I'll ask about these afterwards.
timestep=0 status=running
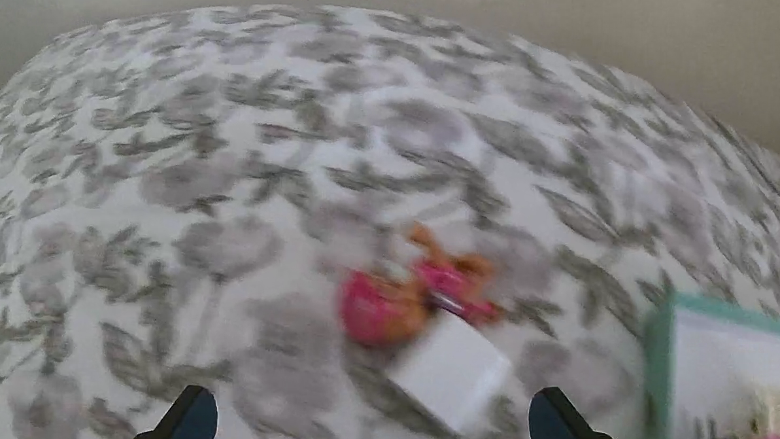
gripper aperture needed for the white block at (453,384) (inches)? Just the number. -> 1.7
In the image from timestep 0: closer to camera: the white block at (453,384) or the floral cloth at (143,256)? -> white block
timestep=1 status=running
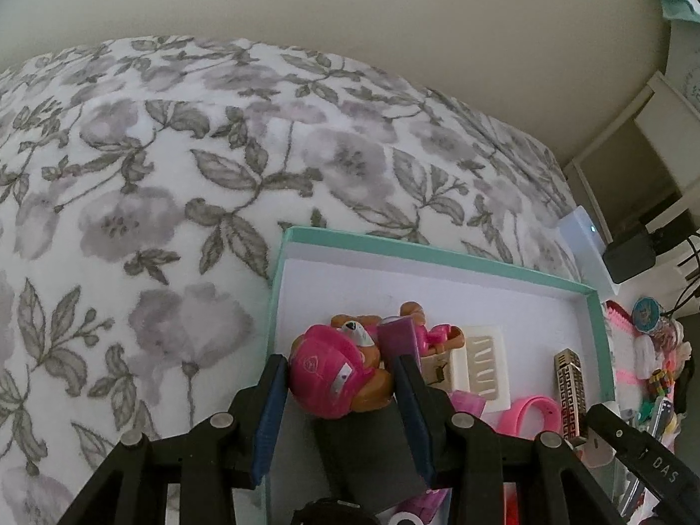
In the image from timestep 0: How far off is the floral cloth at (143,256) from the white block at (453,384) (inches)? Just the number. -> 7.8
